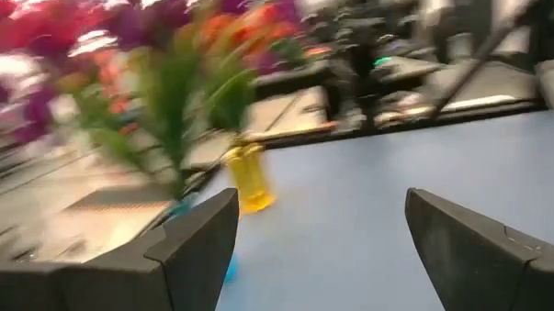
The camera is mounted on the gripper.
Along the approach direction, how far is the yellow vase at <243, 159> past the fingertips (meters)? 0.347 meters
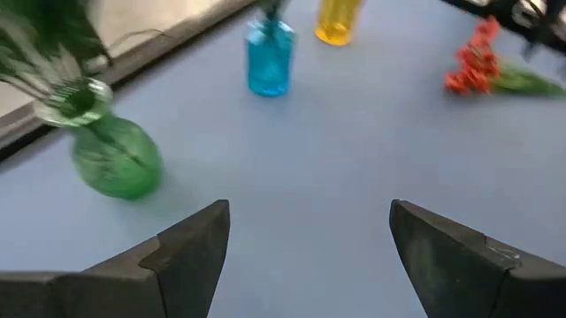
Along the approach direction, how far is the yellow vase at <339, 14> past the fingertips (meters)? 0.407 meters
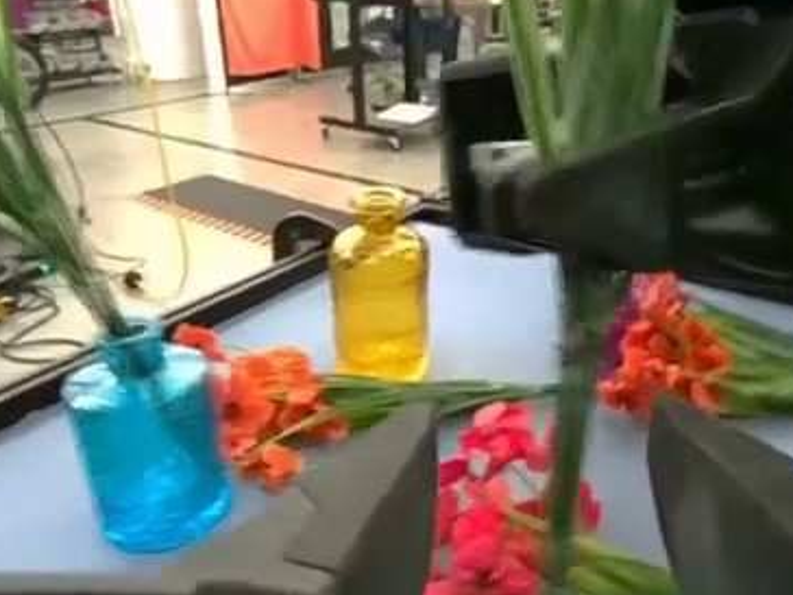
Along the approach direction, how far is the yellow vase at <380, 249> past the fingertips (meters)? 0.324 meters
